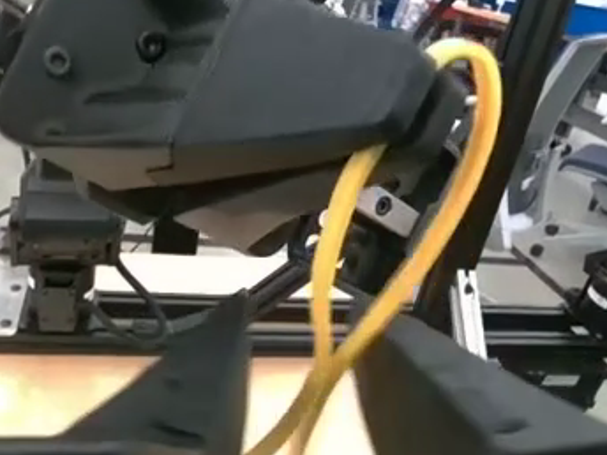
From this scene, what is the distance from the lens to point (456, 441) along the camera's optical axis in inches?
2.60

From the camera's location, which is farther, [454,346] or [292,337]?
[292,337]

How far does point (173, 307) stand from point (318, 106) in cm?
48.8

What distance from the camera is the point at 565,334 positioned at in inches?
26.10

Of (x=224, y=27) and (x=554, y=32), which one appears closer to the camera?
(x=224, y=27)

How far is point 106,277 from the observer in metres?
0.562

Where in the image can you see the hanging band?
(336, 332)

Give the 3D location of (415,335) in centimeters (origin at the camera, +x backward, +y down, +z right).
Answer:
(-8.8, 1.6, 1.6)

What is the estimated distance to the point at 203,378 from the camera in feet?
0.230

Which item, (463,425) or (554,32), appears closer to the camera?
(463,425)

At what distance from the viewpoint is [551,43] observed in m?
0.464

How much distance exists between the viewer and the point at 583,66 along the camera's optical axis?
5.501 feet

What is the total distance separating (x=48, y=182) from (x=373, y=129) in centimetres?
42.7

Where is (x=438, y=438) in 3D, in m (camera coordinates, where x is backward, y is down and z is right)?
(-0.071, 0.025, 0.016)

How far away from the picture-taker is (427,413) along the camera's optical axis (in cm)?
7.3

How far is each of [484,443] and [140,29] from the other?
0.298 ft

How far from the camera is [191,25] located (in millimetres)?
104

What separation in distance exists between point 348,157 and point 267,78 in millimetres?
18
